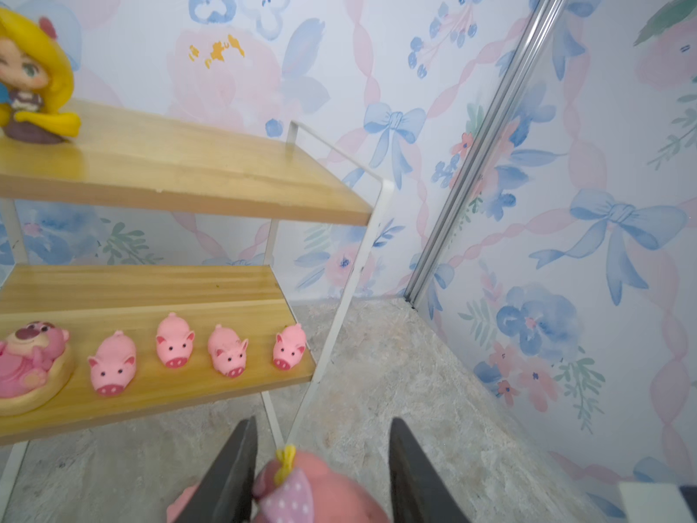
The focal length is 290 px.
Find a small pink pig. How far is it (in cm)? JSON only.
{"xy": [113, 362], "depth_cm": 23.4}
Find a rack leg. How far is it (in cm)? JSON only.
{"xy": [5, 487], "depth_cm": 29.3}
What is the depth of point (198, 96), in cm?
42.4
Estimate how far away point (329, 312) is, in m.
0.679
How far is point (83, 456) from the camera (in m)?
0.334
